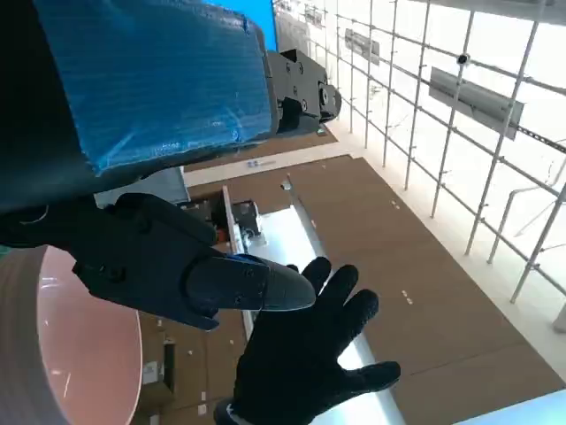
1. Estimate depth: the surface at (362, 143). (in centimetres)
461.8
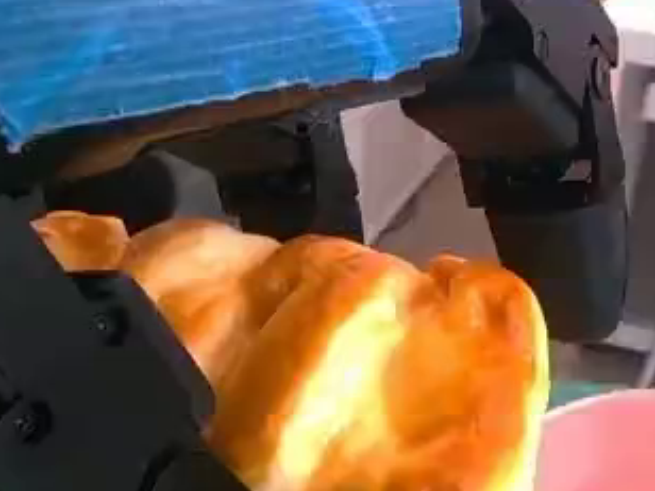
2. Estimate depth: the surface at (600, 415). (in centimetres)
33.3
